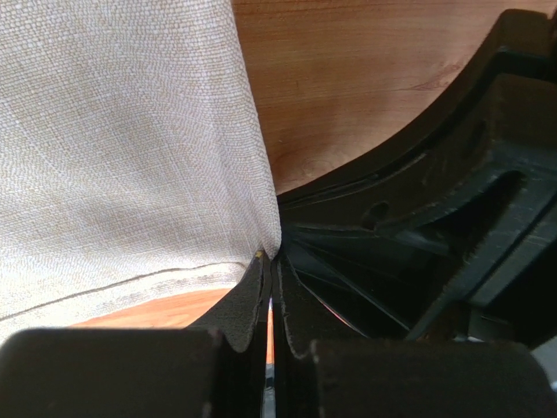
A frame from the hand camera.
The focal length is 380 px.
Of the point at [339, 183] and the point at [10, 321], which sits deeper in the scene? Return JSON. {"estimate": "point at [10, 321]"}
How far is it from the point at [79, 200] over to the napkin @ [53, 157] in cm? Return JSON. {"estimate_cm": 1.9}
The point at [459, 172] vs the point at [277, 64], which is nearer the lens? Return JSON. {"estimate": "point at [459, 172]"}
